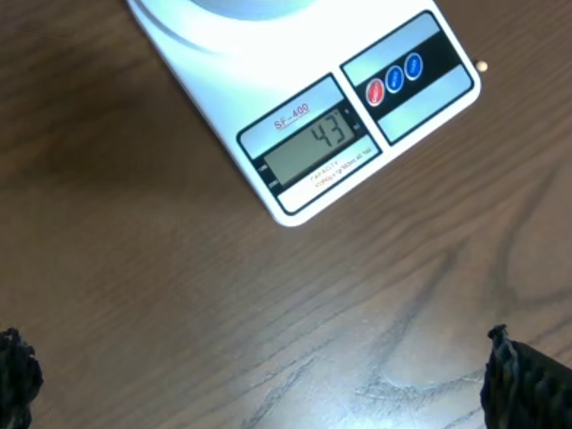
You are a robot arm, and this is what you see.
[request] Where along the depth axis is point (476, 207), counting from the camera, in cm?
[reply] Close to 29.7 cm.
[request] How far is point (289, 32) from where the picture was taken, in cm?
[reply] It's about 26.2 cm away.
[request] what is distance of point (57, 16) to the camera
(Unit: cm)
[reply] Depth: 27.4 cm.
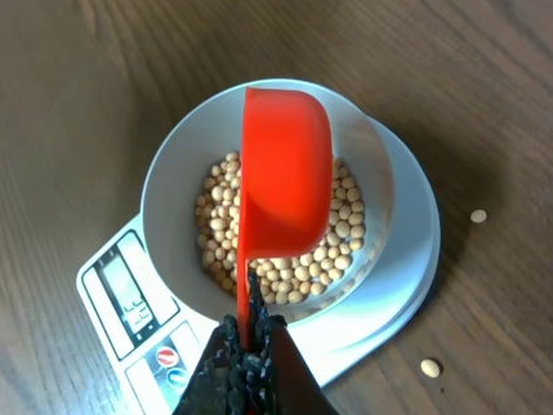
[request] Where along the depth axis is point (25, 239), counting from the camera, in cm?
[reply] Close to 32.1 cm.
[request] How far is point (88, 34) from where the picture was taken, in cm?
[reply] It's about 37.0 cm away.
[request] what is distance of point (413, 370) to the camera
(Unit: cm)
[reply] Depth: 23.2 cm.
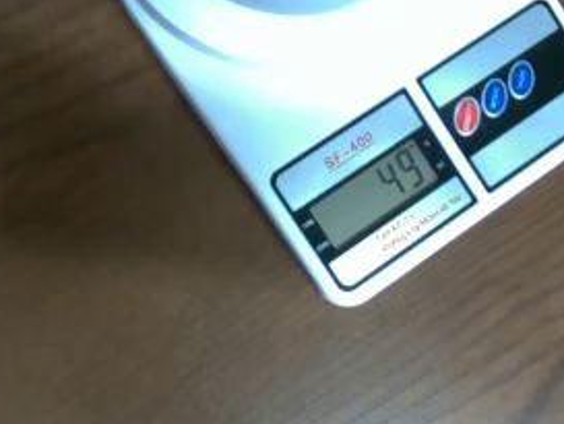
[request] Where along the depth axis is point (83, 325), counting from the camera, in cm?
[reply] Close to 27.1 cm.
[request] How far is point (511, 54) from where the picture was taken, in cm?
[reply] It's about 28.1 cm away.
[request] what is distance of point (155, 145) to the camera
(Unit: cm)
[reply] Depth: 28.7 cm.
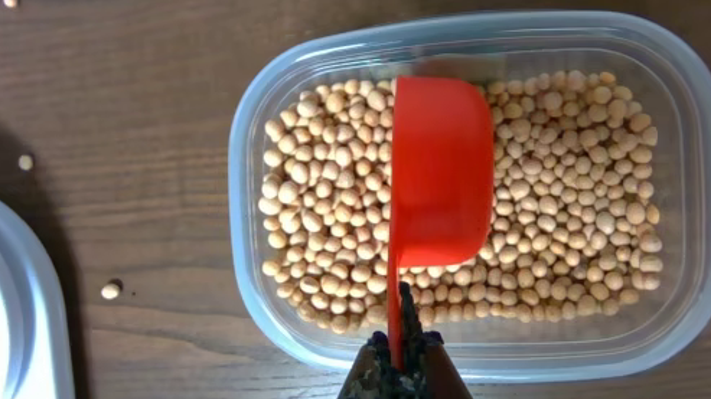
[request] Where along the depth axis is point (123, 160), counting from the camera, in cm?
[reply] Close to 26.2 cm.
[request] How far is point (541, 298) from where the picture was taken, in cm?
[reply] It's about 17.2 cm away.
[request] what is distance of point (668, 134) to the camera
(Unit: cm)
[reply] Depth: 14.8 cm.
